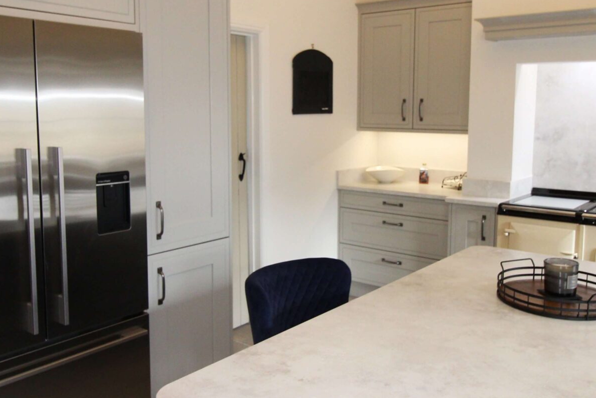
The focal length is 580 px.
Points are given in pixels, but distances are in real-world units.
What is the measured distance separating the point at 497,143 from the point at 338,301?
2291 millimetres

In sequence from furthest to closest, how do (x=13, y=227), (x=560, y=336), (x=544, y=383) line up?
1. (x=13, y=227)
2. (x=560, y=336)
3. (x=544, y=383)

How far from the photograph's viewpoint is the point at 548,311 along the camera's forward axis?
69.0 inches

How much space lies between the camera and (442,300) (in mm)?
1921

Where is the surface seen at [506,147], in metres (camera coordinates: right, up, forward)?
(1.44, 0.36, 4.02)

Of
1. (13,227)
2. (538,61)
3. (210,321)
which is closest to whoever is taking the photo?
(13,227)

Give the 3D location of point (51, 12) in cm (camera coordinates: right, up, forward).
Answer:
(-93, 71, 218)

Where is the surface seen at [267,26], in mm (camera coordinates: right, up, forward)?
(-213, 1209, 4033)

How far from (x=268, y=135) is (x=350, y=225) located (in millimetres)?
1186

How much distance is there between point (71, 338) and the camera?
91.0 inches

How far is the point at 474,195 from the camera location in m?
4.16

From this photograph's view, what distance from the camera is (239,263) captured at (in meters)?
4.12

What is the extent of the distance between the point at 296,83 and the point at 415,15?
1.14m

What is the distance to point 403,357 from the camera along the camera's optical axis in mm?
1472

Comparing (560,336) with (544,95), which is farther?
(544,95)

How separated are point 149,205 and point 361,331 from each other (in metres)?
1.32

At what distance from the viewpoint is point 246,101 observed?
4.04 m

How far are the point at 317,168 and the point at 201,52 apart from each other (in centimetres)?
203

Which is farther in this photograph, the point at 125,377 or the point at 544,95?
the point at 544,95

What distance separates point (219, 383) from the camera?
1338 millimetres

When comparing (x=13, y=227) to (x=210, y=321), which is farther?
(x=210, y=321)

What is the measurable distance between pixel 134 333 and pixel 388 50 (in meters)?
3.23

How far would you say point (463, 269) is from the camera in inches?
90.8
